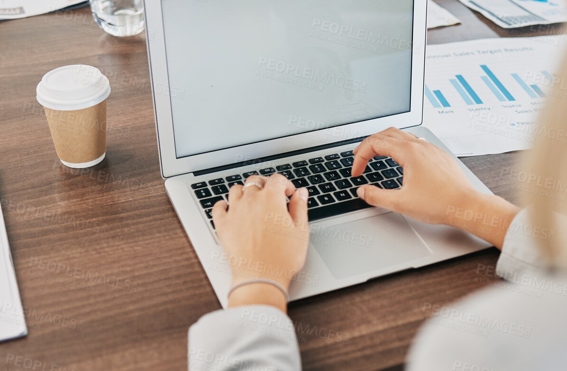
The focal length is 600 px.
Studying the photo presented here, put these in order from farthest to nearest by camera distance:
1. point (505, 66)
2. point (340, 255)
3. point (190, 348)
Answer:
point (505, 66)
point (340, 255)
point (190, 348)

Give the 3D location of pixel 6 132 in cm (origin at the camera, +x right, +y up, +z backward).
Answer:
(-44, 8, -96)

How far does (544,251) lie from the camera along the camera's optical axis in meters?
0.56

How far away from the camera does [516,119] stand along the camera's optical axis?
3.37 ft

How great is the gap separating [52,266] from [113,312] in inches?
4.6

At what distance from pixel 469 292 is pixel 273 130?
0.35m

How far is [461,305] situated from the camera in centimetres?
69

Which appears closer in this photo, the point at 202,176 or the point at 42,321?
the point at 42,321

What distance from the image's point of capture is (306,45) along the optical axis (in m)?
0.85

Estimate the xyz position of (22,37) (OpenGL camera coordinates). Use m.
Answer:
(-0.52, 0.29, -1.20)

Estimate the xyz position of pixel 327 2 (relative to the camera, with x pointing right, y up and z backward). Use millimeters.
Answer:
(61, 255, -829)

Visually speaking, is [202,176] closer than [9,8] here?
Yes

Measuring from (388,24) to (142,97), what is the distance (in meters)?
0.45

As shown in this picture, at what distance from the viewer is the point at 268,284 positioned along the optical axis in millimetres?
674

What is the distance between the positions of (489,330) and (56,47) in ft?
3.30

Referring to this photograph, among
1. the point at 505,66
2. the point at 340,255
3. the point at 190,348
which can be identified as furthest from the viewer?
the point at 505,66

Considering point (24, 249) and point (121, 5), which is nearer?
point (24, 249)

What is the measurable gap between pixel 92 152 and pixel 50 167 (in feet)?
0.23

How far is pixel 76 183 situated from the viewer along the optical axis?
33.9 inches

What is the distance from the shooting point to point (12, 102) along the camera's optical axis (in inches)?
40.3

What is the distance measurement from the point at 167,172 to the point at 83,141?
0.13 metres

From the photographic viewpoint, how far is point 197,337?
2.03ft

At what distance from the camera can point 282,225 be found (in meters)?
0.74
